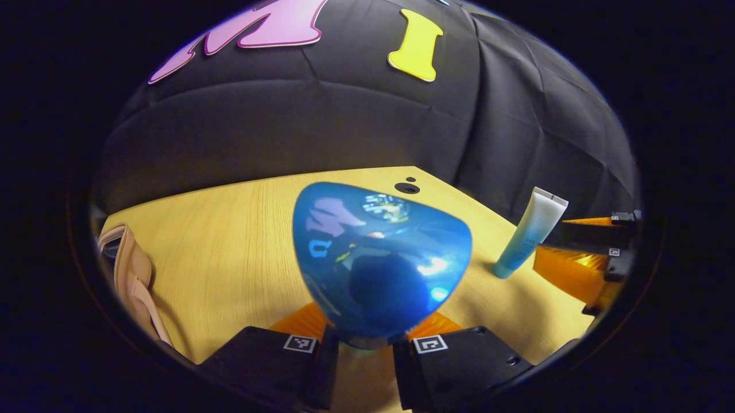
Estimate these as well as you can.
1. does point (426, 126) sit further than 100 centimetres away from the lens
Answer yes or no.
no
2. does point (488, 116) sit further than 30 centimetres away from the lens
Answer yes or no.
yes
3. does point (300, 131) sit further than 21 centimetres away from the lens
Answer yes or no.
yes
